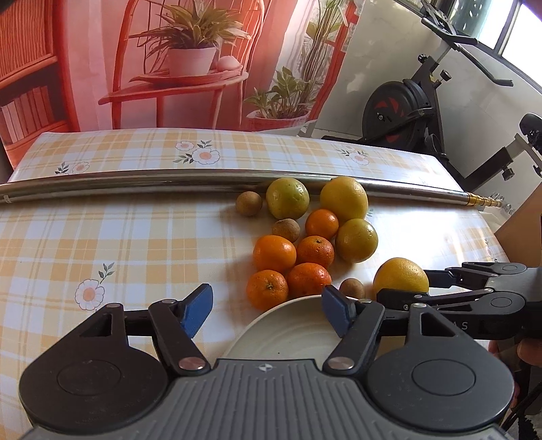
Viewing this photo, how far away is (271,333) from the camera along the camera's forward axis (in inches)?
7.40

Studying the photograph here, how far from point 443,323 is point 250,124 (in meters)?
0.922

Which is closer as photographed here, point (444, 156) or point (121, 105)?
point (121, 105)

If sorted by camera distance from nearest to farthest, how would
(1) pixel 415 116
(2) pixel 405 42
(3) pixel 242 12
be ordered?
(3) pixel 242 12
(1) pixel 415 116
(2) pixel 405 42

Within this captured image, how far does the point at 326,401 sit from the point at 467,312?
0.456 ft

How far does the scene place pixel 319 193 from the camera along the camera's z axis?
0.313 meters

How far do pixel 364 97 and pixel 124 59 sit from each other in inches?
53.34

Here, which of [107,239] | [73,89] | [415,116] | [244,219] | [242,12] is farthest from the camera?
[415,116]

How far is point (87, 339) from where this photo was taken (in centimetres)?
6.0

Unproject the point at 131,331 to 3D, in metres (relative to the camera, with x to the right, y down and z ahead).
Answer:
(-0.052, 0.039, 0.082)

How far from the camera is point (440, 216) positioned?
1.230 ft

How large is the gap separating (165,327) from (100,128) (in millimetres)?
636

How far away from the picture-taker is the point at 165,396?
4.6 cm

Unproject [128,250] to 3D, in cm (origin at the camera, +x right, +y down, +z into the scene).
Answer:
(-13.2, 2.1, 21.9)

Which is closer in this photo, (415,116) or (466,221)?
(466,221)

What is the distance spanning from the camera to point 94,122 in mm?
474

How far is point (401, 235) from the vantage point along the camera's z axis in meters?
0.319

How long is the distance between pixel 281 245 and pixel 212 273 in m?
0.068

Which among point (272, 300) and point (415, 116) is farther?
point (415, 116)

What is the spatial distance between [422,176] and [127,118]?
72.3 centimetres

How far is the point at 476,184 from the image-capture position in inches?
27.82

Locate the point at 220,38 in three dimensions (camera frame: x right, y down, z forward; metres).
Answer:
(-0.121, -0.508, 0.527)

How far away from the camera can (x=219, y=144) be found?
1.174 feet
